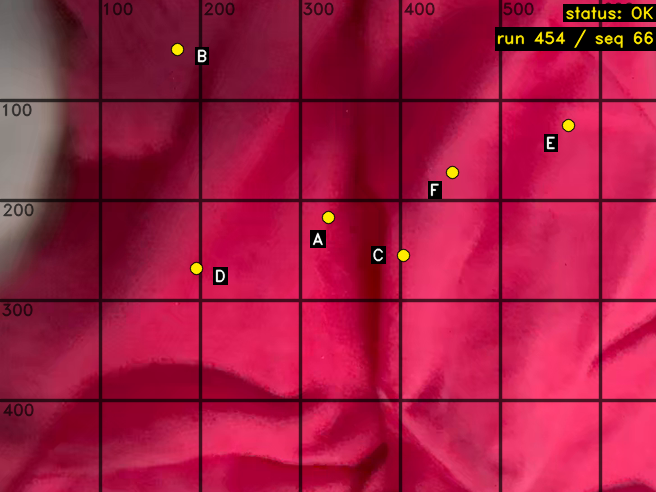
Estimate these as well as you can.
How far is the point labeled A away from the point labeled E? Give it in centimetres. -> Estimated: 7.0 centimetres.
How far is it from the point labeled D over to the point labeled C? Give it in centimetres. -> ~4.5 centimetres
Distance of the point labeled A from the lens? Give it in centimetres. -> 14.5 centimetres or so.
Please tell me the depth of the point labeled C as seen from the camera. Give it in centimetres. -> 14.1 centimetres, roughly.
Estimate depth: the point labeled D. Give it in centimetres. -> Looks like 13.2 centimetres.
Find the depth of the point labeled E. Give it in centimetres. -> Close to 15.7 centimetres.
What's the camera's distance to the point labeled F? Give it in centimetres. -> Maybe 14.0 centimetres.
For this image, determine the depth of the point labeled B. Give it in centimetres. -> About 12.0 centimetres from the camera.
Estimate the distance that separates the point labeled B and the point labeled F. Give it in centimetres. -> It comes to 6.2 centimetres.
